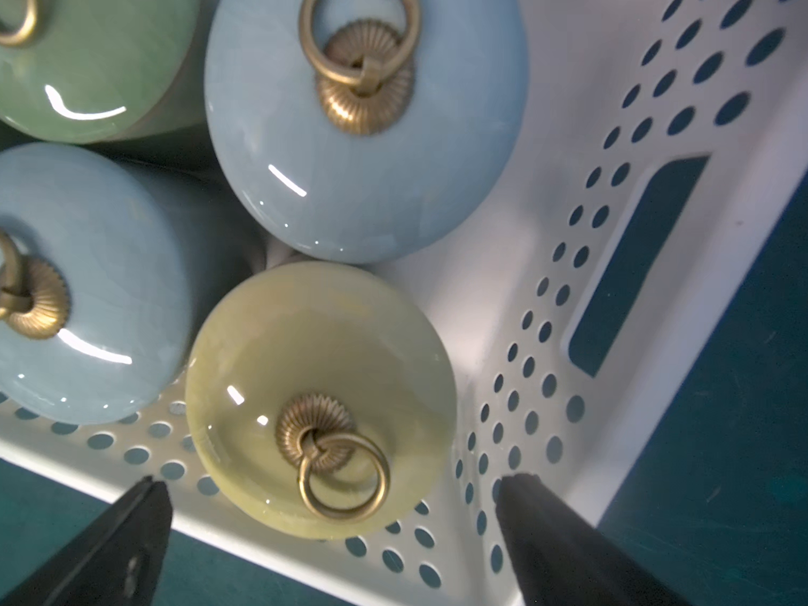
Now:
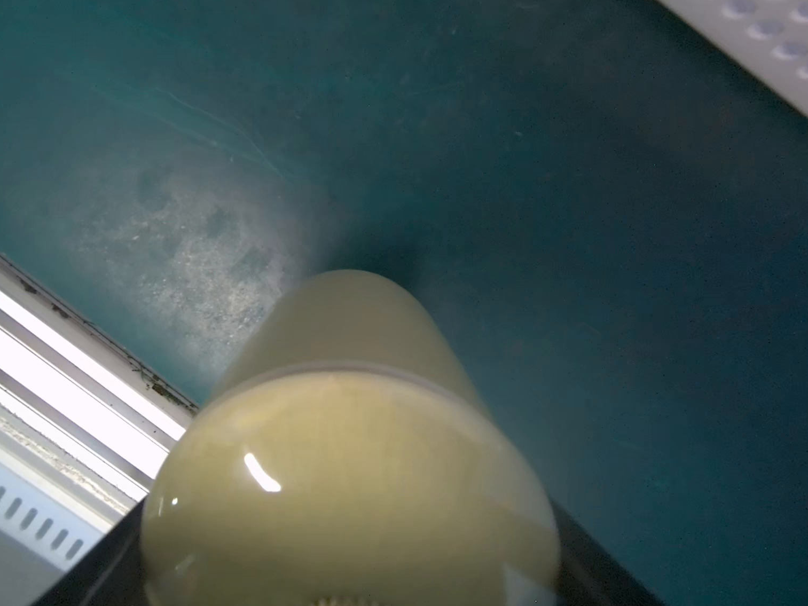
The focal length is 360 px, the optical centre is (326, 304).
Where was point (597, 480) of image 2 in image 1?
out of view
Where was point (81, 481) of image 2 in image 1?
out of view
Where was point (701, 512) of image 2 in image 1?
out of view
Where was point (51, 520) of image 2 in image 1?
out of view
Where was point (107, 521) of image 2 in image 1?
out of view
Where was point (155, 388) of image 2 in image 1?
out of view
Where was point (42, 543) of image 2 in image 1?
out of view
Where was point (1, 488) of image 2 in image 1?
out of view
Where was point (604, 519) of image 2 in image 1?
out of view
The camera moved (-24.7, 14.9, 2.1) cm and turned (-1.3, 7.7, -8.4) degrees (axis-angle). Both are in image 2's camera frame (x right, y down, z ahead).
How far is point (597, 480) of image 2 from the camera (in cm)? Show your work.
Same point in image 1: out of view, so can't triangulate
Depth ≈ 22.6 cm
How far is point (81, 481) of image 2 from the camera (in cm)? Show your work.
Same point in image 1: out of view, so can't triangulate
Depth ≈ 22.2 cm
